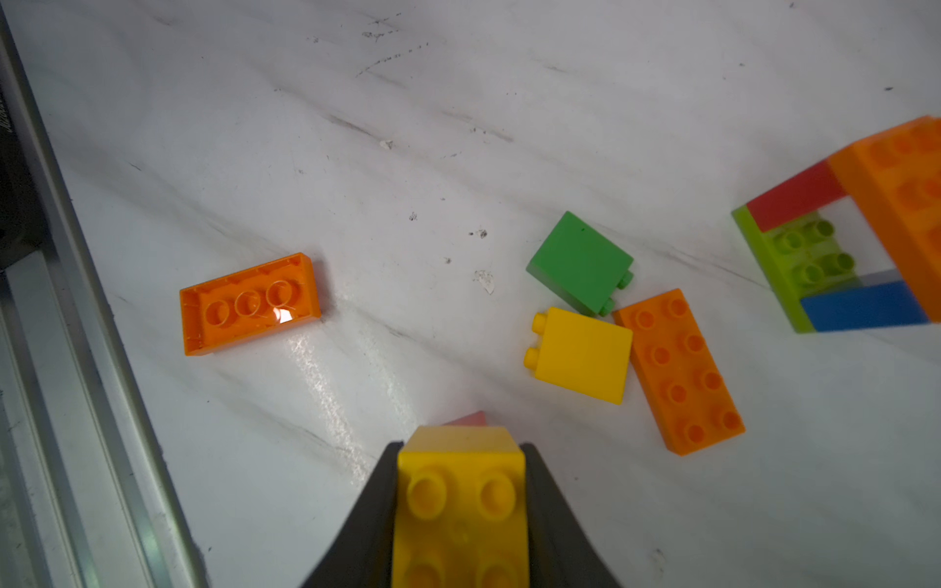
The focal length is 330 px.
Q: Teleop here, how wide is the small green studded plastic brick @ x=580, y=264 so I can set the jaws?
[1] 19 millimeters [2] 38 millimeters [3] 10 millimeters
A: [2] 38 millimeters
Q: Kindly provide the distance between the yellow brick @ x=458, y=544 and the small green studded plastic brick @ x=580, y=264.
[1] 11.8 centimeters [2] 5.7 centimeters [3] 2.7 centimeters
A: [1] 11.8 centimeters
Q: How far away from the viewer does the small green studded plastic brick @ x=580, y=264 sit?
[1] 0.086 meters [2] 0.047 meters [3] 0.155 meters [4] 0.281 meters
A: [3] 0.155 meters
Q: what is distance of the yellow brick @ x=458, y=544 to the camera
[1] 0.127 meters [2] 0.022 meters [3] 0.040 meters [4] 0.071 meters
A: [4] 0.071 meters
